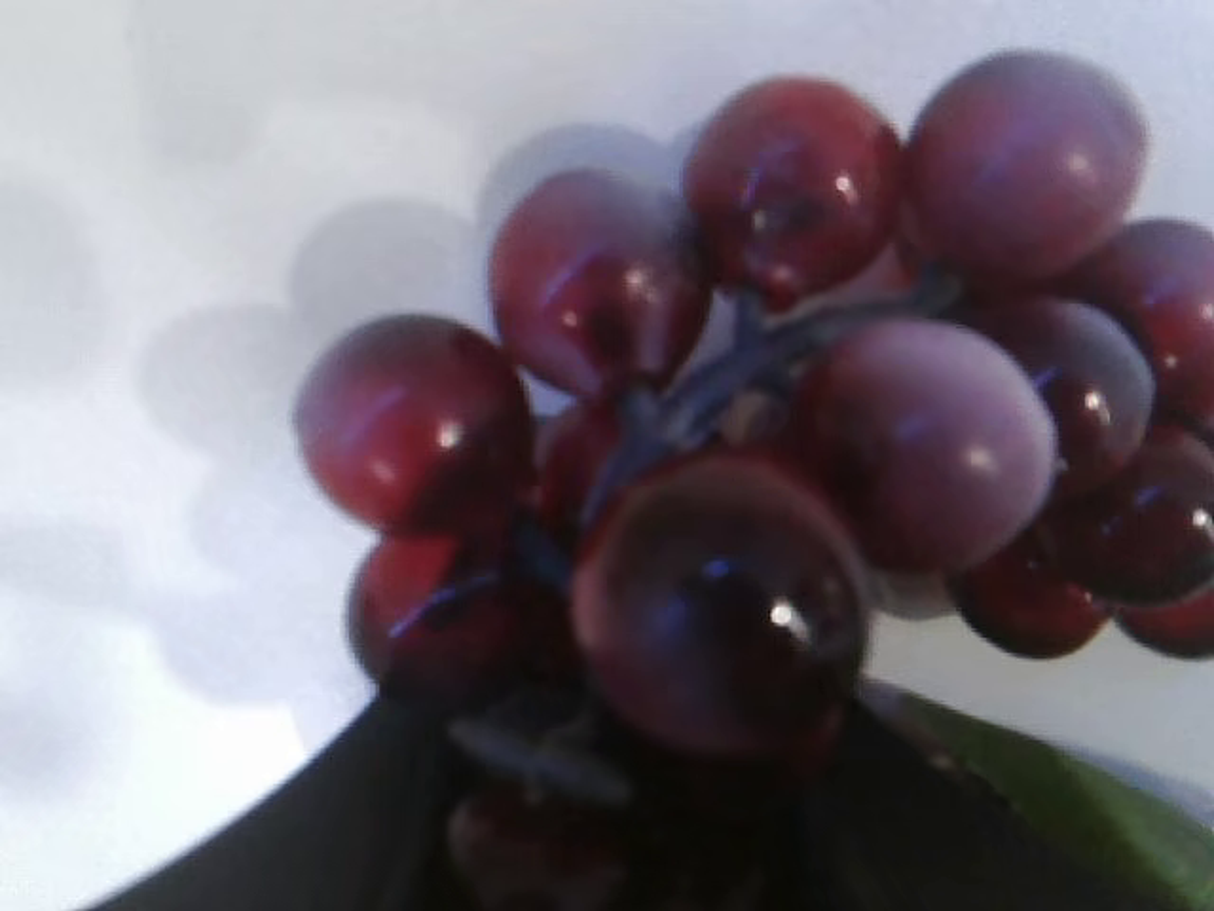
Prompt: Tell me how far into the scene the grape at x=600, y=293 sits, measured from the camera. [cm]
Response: 8.2

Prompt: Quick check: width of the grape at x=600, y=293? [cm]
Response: 1.9

